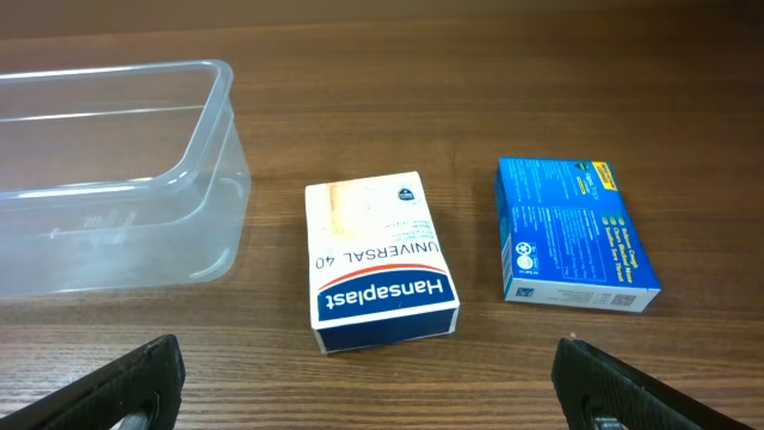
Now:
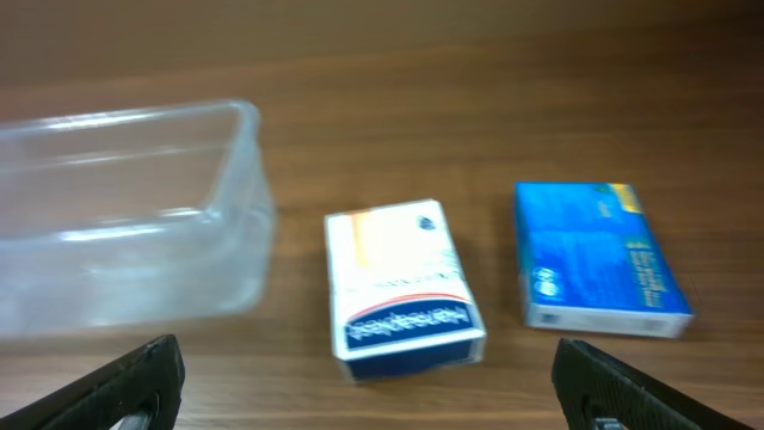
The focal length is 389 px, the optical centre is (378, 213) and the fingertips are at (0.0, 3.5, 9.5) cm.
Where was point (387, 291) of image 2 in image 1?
[363, 261]
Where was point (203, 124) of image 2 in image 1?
[175, 83]
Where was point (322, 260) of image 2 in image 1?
[300, 230]
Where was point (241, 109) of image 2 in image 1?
[214, 67]
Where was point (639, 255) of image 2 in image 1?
[614, 231]
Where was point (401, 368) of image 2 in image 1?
[374, 339]
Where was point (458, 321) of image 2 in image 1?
[433, 292]
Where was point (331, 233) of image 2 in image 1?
[307, 202]
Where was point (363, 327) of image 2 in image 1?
[337, 297]
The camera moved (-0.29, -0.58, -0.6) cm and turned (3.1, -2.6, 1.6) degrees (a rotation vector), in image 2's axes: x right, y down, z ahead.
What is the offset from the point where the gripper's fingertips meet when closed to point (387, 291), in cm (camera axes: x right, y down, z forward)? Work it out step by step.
Same point in image 1: (363, 261)
Lens distortion: small
Without the rotation = (363, 261) rotated by (-3.1, 2.6, -1.6) degrees = (382, 283)
Shift in y = 283 - 291 = -8 px, too small to triangulate
Depth by eye ≈ 22.6 cm
Right of the camera = (x - centre x) × depth / focal length = (387 - 378) × 22.6 / 389 = 0.5 cm
Down from the camera = (y - centre y) × depth / focal length = (291 - 213) × 22.6 / 389 = 4.5 cm
From the fingertips = (right, down, depth) - fingertips = (0.5, 4.5, 22.6) - (0.0, 3.5, 9.5) = (0.5, 1.0, 13.1) cm
Between the fingers? no
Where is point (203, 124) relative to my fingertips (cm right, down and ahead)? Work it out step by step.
Same point in image 1: (175, 83)
Lens distortion: small
Without the rotation = (175, 83) rotated by (-3.1, 2.6, -1.6) degrees = (197, 114)
Shift in y = 114 - 124 = -10 px
Pixels from centre = 114 - 213 = -99 px
Depth = (focal length × move down - pixels from centre × move ahead) / shift = (389 × (-0.58) - (-99) × (-0.6)) / (-10) = (-225.62 - 59.4) / (-10) = -285.02 / (-10) = 28.5 cm
Right of the camera = (x - centre x) × depth / focal length = (203 - 378) × 28.5 / 389 = -12.8 cm
Down from the camera = (y - centre y) × depth / focal length = (124 - 213) × 28.5 / 389 = -6.5 cm
From the fingertips = (right, down, depth) - fingertips = (-12.8, -6.5, 28.5) - (0.0, 3.5, 9.5) = (-12.8, -10.0, 19.0) cm
Between the fingers? no
